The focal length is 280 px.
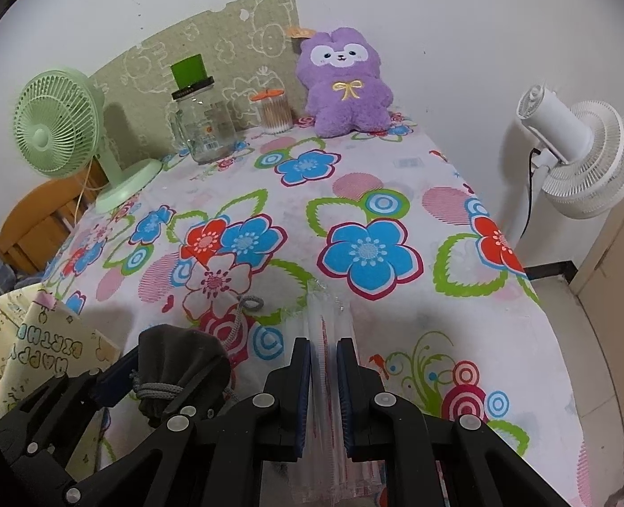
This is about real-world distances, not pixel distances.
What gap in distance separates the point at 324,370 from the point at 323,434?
0.031 meters

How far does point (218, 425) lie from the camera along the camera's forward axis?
0.067 meters

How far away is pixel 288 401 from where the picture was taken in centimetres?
7.6

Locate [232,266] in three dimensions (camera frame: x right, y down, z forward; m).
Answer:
(-0.069, 0.011, 0.233)

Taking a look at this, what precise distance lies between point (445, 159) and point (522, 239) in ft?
2.379

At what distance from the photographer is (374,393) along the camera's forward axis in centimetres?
8.0

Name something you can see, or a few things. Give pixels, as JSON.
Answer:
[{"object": "clear packet", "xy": [328, 419]}]

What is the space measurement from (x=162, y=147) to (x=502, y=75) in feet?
2.555

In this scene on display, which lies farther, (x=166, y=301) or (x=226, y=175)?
(x=226, y=175)

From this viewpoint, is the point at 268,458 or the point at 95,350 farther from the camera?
the point at 95,350

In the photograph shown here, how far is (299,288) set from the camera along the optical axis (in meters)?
0.202

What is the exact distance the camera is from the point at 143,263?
0.271 meters

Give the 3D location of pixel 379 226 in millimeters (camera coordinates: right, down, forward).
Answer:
(58, -24, 234)

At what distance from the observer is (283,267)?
0.721 ft

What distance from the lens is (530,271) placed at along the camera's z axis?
2.853 feet

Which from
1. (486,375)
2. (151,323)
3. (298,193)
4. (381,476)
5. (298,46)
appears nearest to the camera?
(381,476)

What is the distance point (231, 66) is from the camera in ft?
1.407

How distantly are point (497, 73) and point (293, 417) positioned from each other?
68.7 cm
